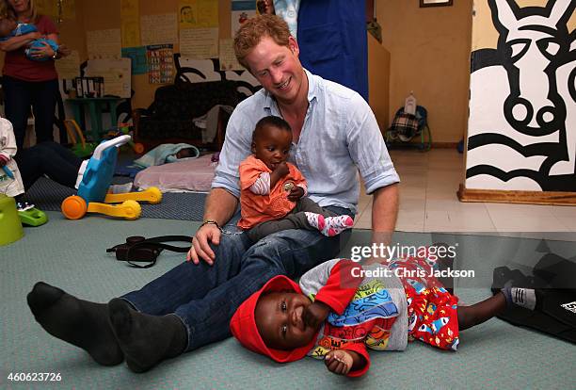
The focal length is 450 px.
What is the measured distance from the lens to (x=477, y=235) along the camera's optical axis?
1.81 metres

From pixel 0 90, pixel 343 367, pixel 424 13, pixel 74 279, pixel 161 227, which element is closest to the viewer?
pixel 343 367

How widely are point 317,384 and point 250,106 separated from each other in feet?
2.98

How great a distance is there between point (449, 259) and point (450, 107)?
16.0 feet

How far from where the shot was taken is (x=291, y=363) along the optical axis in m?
1.03

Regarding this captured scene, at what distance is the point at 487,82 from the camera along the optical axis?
2520 millimetres

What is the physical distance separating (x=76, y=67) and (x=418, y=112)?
440cm

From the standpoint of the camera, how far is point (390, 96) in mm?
5844

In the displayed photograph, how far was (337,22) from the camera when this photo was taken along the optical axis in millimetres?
2117

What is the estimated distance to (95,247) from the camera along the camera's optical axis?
1.90 m

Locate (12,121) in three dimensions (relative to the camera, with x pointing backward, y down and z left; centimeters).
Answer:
(-282, -46, 172)

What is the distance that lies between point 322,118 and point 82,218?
158 centimetres

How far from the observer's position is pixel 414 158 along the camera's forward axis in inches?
185

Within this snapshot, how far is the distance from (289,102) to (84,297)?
877 mm

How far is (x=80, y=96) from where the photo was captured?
549cm

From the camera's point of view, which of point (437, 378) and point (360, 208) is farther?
point (360, 208)

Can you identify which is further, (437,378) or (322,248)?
(322,248)

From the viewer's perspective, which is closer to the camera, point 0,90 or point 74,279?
point 74,279

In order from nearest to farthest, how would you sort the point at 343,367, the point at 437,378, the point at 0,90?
the point at 343,367 < the point at 437,378 < the point at 0,90

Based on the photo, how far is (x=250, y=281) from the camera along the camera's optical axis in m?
1.13

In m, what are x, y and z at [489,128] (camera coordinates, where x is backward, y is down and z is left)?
(-2.56, -0.38, -1.14)

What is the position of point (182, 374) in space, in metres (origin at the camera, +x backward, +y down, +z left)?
(-0.98, 0.39, 0.23)

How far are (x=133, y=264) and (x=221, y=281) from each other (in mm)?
595
